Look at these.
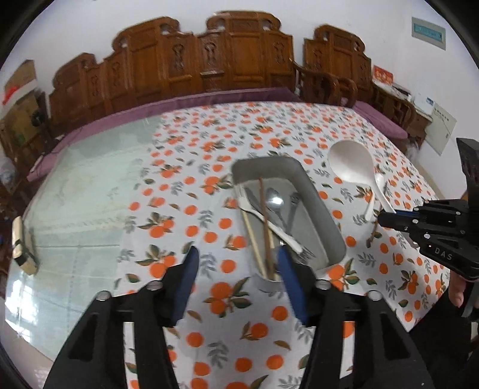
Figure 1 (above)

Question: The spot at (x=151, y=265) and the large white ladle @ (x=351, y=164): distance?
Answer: approximately 305 mm

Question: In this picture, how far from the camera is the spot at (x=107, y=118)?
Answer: approximately 978 mm

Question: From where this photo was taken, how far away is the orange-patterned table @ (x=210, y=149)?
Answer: approximately 422 mm

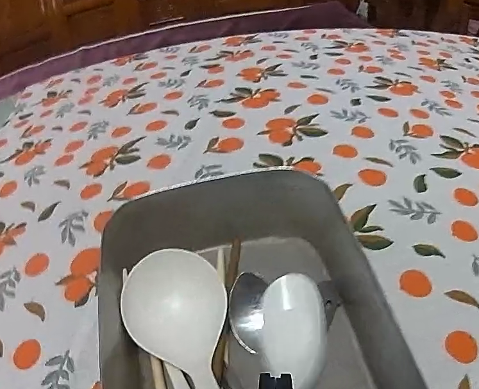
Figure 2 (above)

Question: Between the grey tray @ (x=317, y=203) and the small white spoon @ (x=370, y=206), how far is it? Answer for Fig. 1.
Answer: approximately 150 mm

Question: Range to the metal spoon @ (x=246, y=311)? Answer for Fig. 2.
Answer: approximately 190 mm

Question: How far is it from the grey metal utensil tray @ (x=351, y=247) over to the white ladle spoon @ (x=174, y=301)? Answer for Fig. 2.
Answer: approximately 93 mm

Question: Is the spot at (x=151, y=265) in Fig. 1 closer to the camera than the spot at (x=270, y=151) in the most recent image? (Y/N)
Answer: Y

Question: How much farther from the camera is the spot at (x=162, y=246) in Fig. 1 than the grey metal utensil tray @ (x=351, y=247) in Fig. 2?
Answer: 78 mm

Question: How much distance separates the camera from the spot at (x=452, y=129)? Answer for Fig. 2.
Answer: approximately 352 mm

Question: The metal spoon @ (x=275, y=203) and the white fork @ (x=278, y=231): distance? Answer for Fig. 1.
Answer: approximately 53 mm

